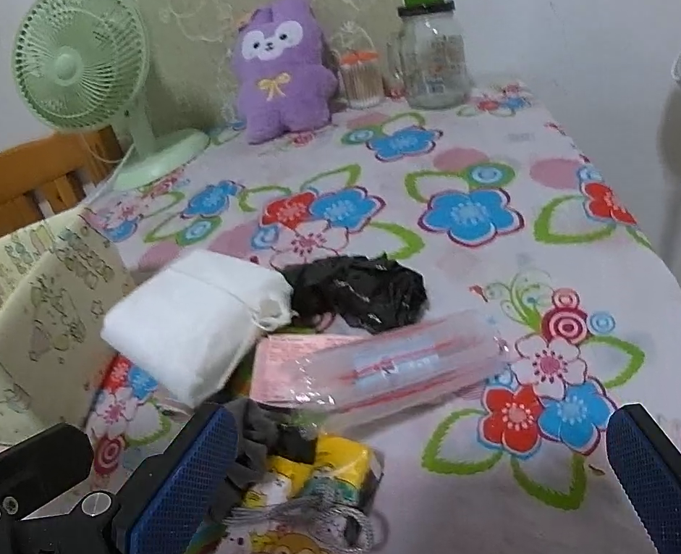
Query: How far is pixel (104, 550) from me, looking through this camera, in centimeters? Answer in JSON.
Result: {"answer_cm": 6}
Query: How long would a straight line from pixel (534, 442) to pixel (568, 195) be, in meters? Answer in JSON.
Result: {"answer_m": 0.23}
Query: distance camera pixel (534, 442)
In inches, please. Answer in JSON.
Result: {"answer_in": 7}
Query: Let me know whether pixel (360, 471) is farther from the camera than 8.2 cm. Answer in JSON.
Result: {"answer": true}
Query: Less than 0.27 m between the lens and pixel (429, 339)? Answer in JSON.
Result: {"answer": true}
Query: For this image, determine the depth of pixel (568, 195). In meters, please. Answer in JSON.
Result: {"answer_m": 0.32}
